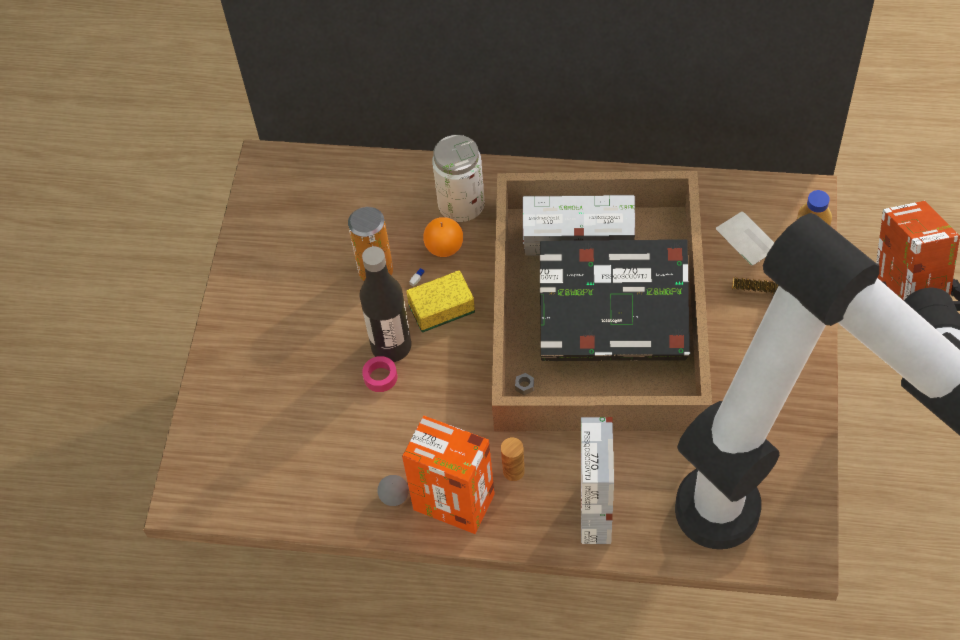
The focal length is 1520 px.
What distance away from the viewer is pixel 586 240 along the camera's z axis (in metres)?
2.151

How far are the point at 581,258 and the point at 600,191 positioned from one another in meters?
0.189

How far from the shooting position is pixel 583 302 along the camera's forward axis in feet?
7.011

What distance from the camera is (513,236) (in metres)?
2.313

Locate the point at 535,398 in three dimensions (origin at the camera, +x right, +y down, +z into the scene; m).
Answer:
(0.076, 0.108, 2.078)

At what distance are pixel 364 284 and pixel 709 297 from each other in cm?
52.2

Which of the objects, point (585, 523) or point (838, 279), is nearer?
point (838, 279)

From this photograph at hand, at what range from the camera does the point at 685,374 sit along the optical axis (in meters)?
2.168

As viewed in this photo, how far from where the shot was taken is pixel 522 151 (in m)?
2.525

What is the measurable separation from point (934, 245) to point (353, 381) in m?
0.828

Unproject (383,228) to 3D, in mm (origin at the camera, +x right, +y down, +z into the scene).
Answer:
(-139, -132, 2184)

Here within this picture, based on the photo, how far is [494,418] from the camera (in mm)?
2107

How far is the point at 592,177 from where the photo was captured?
2.274 m

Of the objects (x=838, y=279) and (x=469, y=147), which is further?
(x=469, y=147)

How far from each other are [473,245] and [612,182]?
231mm

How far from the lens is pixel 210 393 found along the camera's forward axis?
219.7 centimetres

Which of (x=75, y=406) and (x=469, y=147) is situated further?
(x=75, y=406)

